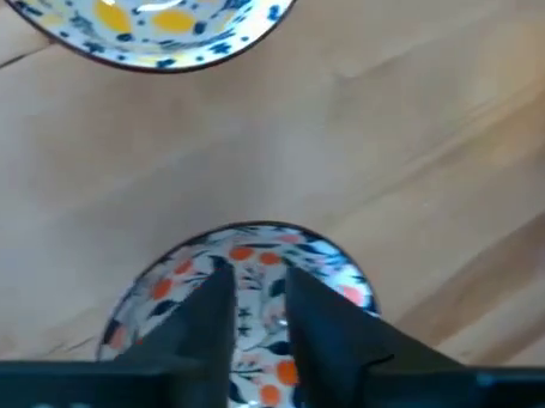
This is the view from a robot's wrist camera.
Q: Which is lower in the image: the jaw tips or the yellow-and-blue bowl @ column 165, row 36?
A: the jaw tips
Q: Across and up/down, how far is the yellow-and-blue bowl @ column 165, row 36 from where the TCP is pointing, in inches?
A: left by 1.6 inches; up by 2.9 inches
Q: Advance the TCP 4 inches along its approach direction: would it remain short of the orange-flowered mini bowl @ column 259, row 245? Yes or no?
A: no
